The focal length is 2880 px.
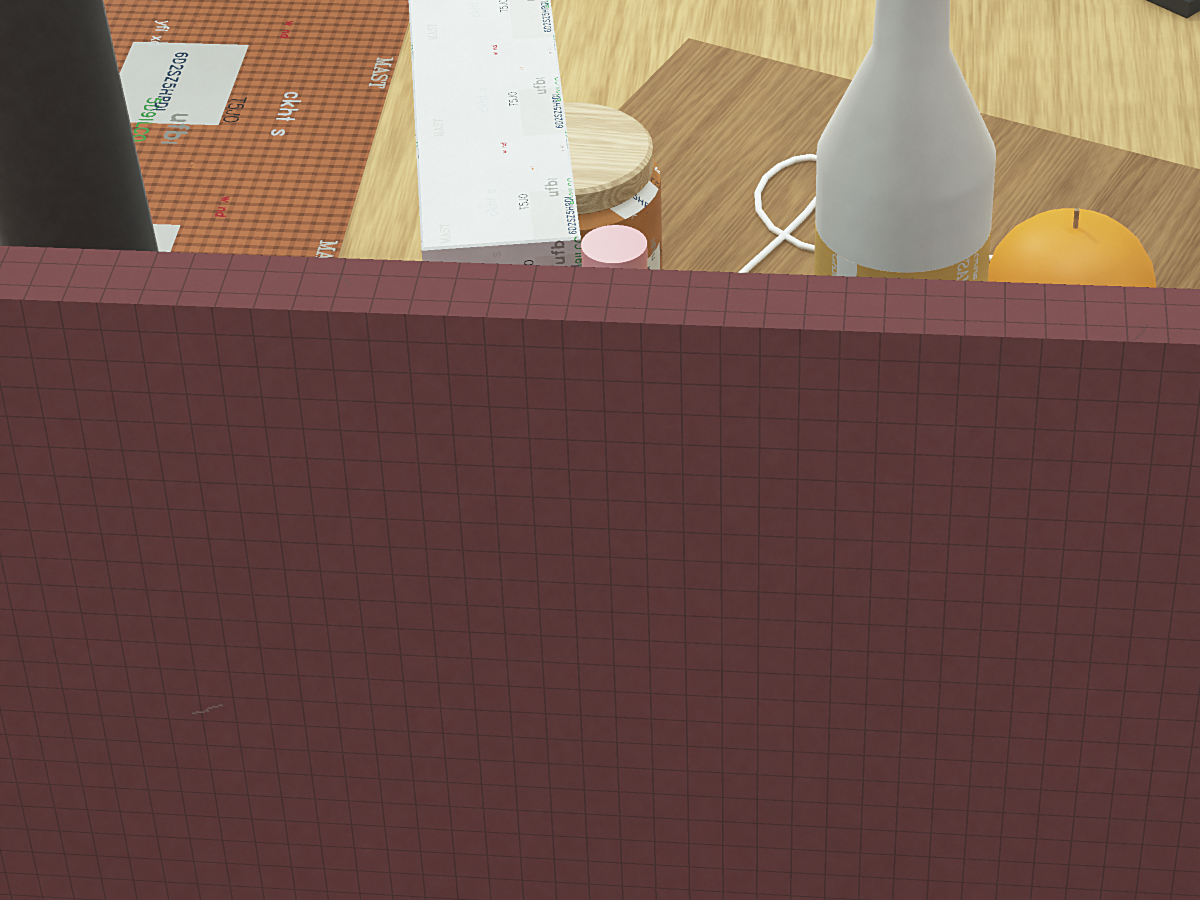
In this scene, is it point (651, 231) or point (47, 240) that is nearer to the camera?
point (47, 240)

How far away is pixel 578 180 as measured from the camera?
53.82 inches

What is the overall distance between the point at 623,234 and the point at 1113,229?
0.790 feet

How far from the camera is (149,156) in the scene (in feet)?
9.015

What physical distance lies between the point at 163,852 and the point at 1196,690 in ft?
0.876

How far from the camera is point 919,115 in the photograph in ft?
3.893

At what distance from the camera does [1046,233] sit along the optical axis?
4.492 ft

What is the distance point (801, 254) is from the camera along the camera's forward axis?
149.0 cm

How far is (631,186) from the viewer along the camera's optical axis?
1374 mm

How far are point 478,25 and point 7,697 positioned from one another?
476mm

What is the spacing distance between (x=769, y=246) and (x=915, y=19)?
1.092ft

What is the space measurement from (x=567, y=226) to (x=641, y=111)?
59.9 centimetres

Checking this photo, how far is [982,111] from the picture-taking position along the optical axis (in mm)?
1592

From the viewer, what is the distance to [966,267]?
1.229 m

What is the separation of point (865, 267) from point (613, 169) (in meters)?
0.192

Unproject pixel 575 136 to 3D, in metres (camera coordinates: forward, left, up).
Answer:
(1.397, 0.012, 0.152)

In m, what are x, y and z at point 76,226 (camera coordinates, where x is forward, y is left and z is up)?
(0.961, 0.175, 0.075)

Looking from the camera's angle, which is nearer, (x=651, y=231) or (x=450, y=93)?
(x=450, y=93)

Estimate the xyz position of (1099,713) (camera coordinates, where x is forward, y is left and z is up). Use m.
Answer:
(0.680, -0.118, -0.062)

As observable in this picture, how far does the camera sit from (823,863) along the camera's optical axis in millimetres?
722

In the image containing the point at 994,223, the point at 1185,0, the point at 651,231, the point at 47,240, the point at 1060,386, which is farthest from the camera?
the point at 1185,0

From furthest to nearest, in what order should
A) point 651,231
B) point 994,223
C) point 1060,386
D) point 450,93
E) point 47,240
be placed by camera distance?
1. point 994,223
2. point 651,231
3. point 450,93
4. point 47,240
5. point 1060,386
